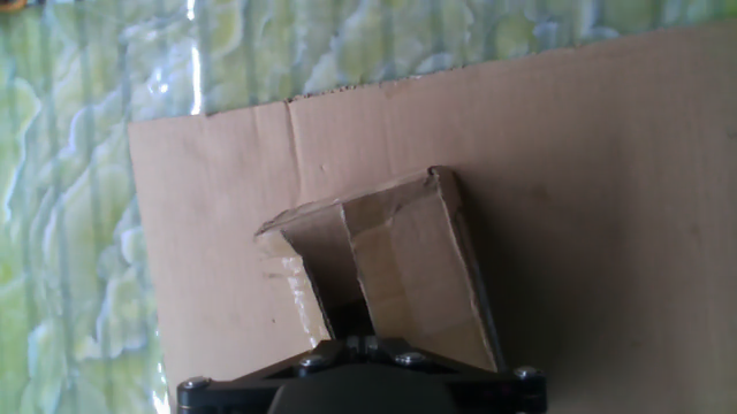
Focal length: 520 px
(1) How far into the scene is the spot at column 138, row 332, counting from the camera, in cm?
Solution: Around 47.1 cm.
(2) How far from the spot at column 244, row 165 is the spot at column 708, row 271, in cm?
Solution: Around 35.9 cm.
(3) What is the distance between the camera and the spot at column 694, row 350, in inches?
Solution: Around 14.7 in.
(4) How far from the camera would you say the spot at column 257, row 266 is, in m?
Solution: Around 0.436 m.
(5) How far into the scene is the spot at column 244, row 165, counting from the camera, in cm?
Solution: Around 43.2 cm.
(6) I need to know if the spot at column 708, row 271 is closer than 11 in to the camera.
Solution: No.
